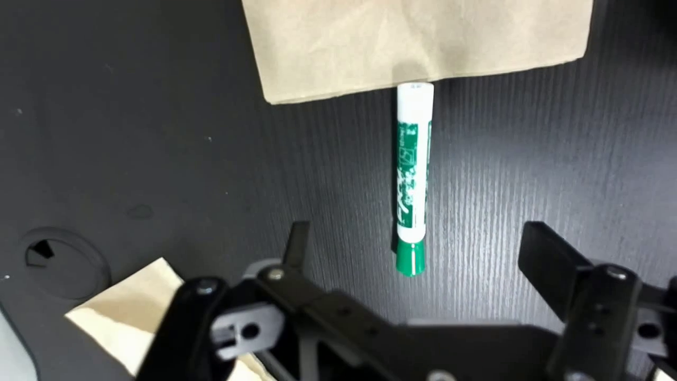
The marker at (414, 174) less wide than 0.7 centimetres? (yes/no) No.
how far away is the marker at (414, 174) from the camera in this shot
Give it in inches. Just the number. 8.4
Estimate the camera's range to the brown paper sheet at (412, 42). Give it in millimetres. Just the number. 193
